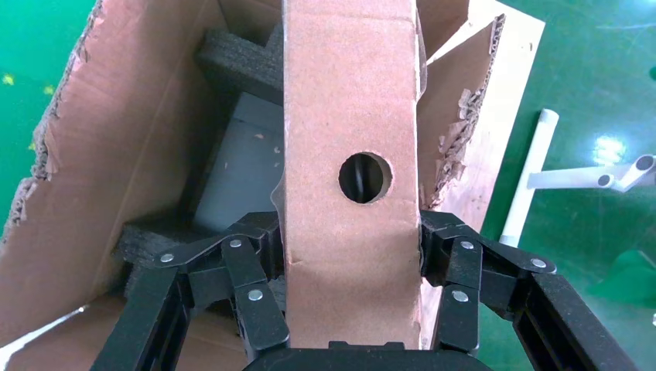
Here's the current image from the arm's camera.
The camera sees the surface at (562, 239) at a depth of 47.5 inches.
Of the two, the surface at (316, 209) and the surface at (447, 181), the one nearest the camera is the surface at (316, 209).
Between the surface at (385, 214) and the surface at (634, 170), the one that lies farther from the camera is the surface at (634, 170).
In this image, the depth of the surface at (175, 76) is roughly 15.6 inches.
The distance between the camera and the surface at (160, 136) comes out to 16.2 inches.
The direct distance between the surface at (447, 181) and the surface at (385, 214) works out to 7.1 inches.
